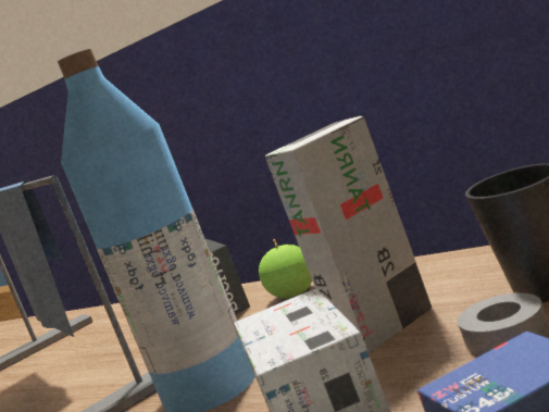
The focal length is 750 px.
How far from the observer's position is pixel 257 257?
1303 millimetres

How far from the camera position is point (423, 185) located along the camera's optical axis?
42.94 inches

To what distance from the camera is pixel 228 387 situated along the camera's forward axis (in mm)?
630

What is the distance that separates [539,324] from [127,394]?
366 mm

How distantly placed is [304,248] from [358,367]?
174mm

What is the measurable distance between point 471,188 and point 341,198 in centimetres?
10.6

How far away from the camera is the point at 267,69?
3.796 ft

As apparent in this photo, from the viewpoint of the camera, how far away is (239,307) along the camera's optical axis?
2.791 feet

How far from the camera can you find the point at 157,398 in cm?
69.1

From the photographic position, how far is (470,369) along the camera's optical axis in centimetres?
48.2

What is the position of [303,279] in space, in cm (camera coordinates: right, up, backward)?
(3.1, -7.9, -81.3)

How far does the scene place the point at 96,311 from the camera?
1.108 metres

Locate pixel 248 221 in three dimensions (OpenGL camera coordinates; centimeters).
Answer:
(-4.5, -2.6, -128.5)

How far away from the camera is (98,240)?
0.615 m

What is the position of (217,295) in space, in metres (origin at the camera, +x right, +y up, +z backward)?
(-0.048, -0.075, -0.636)
